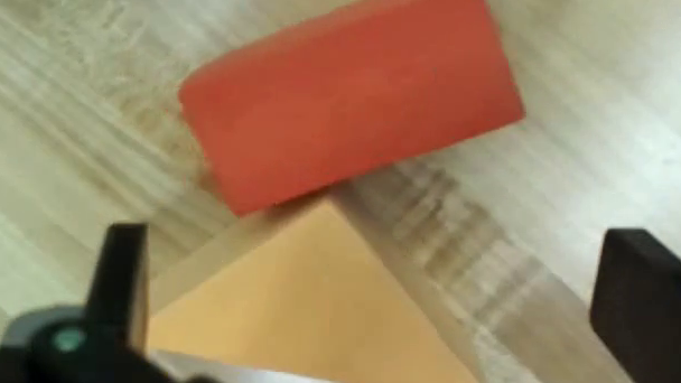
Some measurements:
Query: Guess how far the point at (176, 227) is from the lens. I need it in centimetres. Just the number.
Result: 25.0
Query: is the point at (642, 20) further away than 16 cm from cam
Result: Yes.
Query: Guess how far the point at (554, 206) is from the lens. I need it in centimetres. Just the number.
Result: 24.9
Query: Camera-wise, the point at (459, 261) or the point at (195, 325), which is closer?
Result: point at (195, 325)
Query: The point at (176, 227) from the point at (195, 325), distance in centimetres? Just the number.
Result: 4.3
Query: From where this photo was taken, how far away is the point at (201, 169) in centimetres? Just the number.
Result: 24.5
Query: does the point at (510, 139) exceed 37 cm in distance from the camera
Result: No.
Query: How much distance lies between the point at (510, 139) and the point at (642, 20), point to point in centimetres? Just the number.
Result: 4.6
